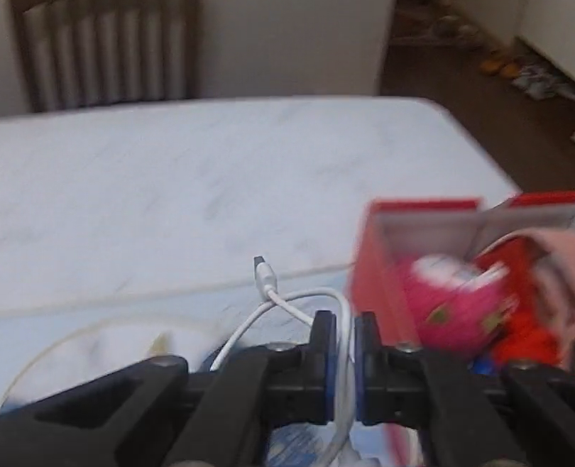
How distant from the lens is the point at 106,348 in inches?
14.99

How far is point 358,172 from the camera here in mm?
552

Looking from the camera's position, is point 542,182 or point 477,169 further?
point 542,182

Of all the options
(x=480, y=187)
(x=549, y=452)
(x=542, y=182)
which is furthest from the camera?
(x=542, y=182)

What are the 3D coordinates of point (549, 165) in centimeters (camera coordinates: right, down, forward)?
(101.5, -26.0, 186.7)

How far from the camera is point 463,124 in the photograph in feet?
6.599

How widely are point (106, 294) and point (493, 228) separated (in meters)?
0.316

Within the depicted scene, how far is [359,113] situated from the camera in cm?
63.6

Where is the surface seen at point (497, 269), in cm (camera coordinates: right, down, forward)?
(15.2, 2.8, 36.4)

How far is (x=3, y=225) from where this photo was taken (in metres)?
0.460

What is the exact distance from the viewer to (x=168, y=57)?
1.150 m

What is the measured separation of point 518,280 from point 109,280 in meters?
0.326

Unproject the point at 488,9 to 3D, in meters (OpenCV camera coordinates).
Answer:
(1.063, -1.208, 2.523)

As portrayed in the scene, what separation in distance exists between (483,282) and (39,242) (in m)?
0.379

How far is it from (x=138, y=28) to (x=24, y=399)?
0.959m

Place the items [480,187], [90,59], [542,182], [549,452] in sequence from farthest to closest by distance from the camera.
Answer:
[542,182] → [90,59] → [480,187] → [549,452]

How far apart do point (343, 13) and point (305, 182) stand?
90.8cm

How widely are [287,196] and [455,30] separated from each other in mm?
2446

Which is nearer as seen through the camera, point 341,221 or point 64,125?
point 341,221

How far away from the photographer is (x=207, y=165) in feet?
1.782

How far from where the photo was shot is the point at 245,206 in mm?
503

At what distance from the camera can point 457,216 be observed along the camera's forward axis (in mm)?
382

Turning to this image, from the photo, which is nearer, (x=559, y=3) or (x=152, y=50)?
(x=152, y=50)
